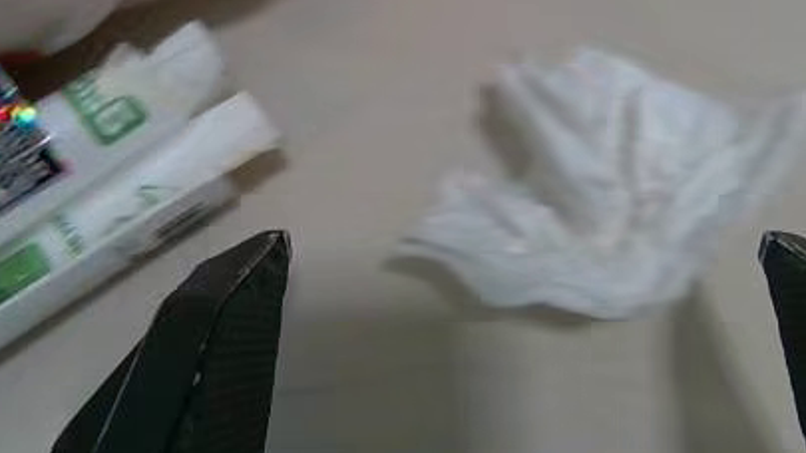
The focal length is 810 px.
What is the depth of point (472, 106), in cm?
16.0
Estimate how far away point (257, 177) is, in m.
0.15
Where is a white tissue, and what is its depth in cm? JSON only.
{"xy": [647, 163], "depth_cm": 14.4}
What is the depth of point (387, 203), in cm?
15.1
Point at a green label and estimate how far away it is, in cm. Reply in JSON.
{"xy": [112, 118], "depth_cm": 14.2}
